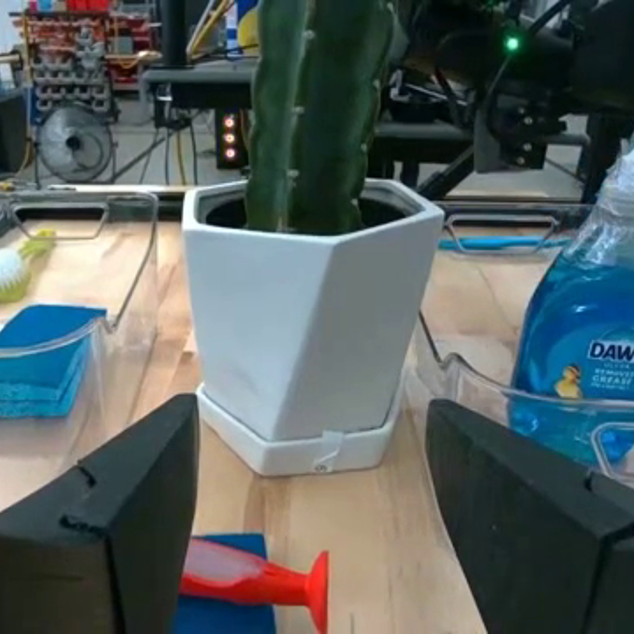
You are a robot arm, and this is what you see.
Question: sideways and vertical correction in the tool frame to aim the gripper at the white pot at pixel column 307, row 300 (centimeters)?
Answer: right 1cm and down 3cm

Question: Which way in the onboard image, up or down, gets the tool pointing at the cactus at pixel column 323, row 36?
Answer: up

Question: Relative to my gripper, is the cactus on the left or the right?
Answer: right

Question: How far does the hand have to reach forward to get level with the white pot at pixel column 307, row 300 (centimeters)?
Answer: 16cm

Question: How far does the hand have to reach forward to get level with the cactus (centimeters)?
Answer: 17cm

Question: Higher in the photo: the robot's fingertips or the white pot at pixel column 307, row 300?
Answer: the white pot at pixel column 307, row 300

